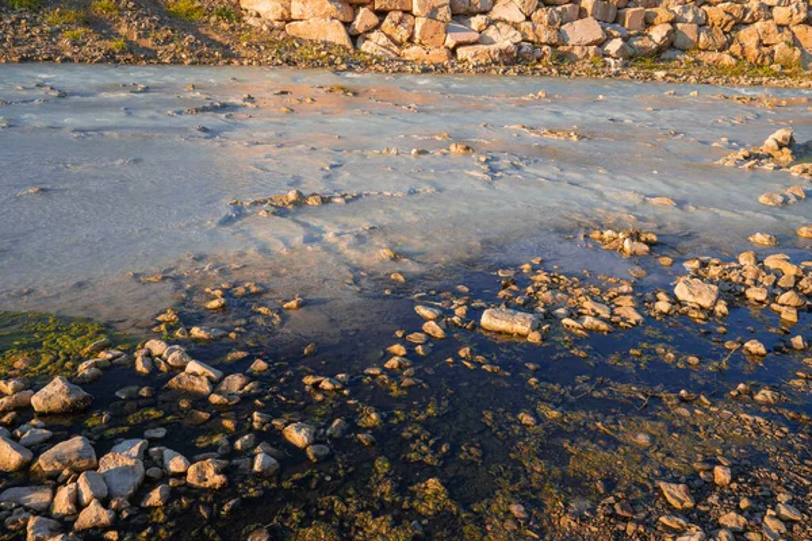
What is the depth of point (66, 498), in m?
2.457
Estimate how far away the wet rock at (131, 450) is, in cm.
276.2
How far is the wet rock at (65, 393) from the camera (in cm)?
302.9
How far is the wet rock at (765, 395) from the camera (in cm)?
344.7
